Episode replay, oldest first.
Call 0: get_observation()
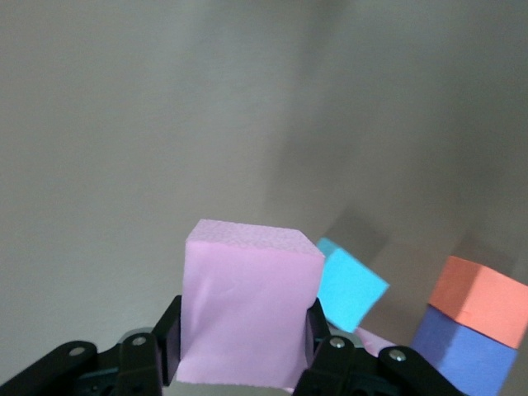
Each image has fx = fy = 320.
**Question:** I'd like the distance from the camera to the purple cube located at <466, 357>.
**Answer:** 0.302 metres

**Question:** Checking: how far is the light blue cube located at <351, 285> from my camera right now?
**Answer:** 0.289 metres

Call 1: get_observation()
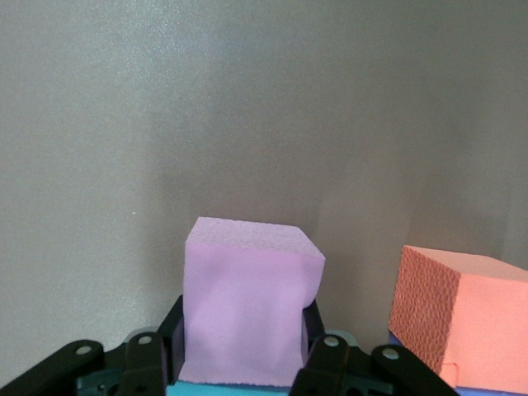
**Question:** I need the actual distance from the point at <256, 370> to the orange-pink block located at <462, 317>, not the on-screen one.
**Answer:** 0.106 metres

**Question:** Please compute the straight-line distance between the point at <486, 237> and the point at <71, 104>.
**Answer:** 0.271 metres

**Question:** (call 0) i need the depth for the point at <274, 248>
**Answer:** 0.133 metres

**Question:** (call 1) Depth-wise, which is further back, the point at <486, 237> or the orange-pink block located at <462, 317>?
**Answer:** the point at <486, 237>

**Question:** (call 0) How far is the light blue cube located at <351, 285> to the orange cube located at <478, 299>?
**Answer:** 0.128 metres

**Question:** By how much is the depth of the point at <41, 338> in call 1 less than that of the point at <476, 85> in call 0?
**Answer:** 0.170 metres

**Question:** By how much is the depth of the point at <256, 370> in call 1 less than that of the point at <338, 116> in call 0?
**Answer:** 0.205 metres

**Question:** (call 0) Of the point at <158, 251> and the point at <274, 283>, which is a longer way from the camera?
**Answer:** the point at <158, 251>

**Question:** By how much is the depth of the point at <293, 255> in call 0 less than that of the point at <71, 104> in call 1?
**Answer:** 0.035 metres

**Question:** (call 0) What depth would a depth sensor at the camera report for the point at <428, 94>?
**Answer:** 0.347 metres

